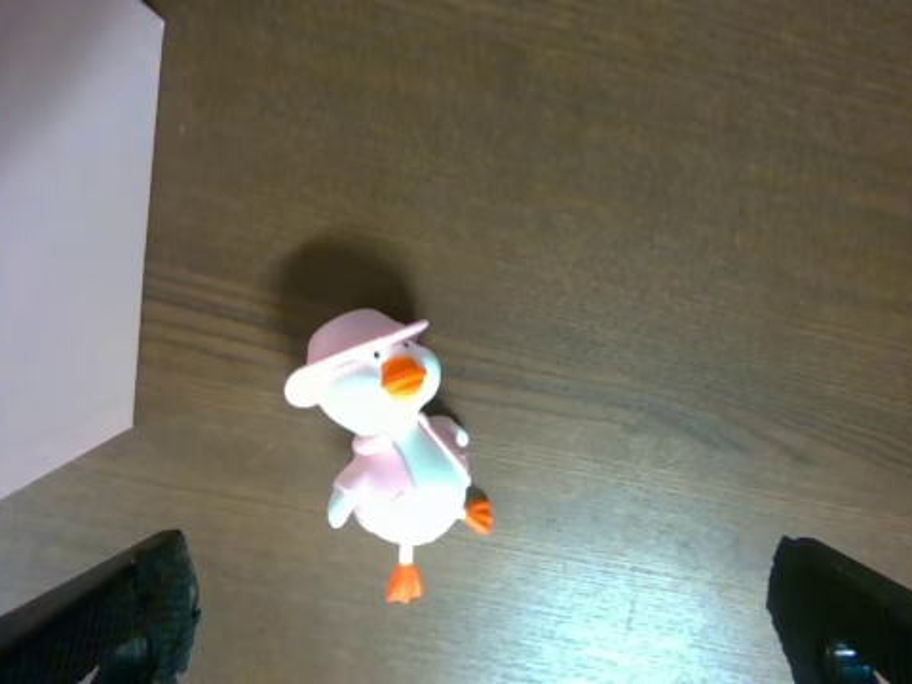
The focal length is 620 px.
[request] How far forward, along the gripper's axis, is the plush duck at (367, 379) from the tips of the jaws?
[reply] 145 mm.
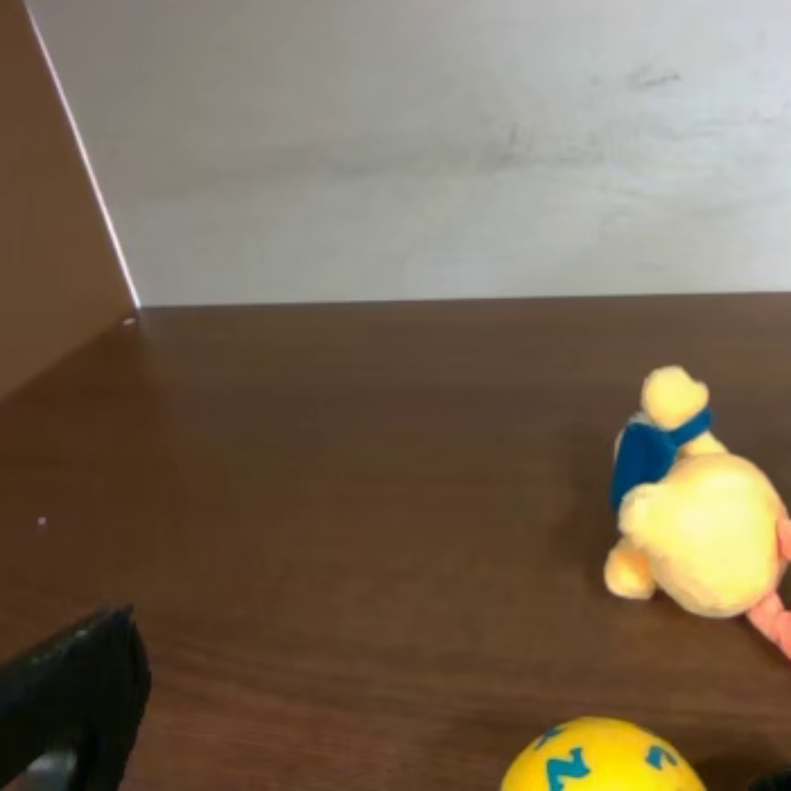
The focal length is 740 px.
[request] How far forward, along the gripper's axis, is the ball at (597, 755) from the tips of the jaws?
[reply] 64 mm.
